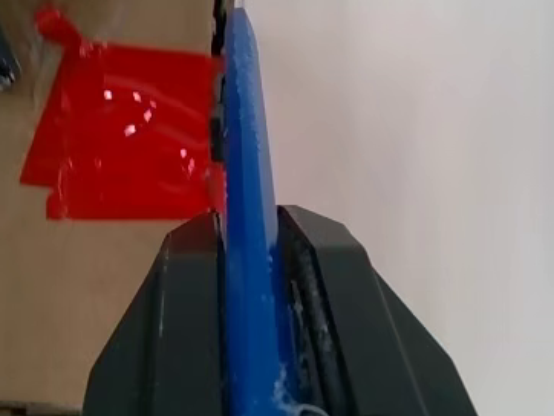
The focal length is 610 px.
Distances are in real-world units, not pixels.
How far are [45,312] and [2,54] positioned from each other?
0.211 feet

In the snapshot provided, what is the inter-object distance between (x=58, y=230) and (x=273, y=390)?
93 mm

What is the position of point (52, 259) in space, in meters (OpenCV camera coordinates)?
(-0.052, 0.012, 0.136)

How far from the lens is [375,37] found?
24.0 centimetres

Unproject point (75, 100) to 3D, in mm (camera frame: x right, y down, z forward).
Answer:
(-50, -27, 146)

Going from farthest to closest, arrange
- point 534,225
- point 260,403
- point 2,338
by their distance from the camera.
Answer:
point 534,225
point 2,338
point 260,403

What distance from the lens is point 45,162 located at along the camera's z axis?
14.2 cm

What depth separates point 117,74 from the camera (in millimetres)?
147

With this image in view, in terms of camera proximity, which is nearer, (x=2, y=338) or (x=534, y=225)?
(x=2, y=338)

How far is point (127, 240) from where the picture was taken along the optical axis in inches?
5.48

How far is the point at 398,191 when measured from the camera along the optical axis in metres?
0.229

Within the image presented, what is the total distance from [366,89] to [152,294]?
181mm

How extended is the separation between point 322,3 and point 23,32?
13.0 centimetres

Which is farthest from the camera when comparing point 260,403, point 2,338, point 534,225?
point 534,225

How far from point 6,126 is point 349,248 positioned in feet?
0.345

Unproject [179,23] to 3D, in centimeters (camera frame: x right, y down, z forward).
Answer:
(-2.5, -4.8, 15.2)

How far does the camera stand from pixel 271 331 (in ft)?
0.216

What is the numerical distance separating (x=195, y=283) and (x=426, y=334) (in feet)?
0.087

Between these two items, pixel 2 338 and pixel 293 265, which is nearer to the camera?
pixel 293 265

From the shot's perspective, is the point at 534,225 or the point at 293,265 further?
the point at 534,225

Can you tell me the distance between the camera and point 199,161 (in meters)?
0.144

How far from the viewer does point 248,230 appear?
0.078 metres

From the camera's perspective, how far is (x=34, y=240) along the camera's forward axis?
0.450 feet
